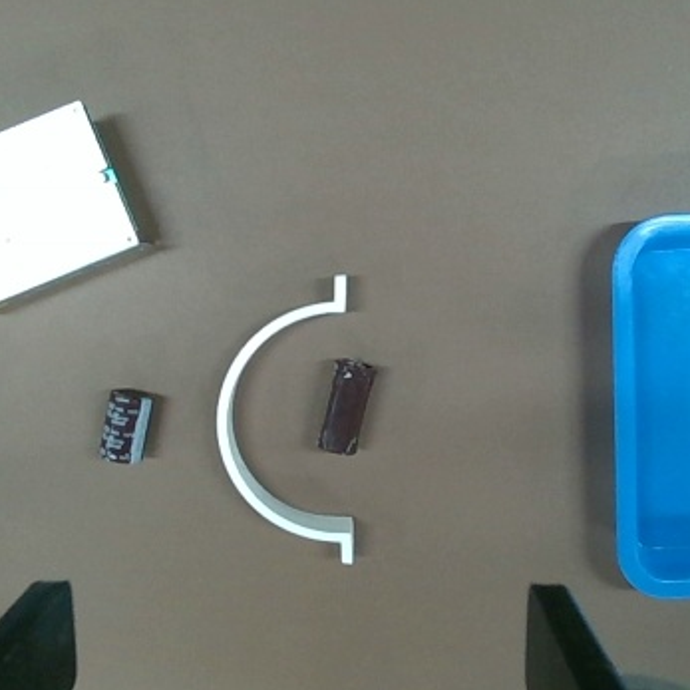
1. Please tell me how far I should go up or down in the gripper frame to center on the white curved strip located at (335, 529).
Down 10.6 centimetres.
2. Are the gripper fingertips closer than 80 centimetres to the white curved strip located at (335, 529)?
Yes.
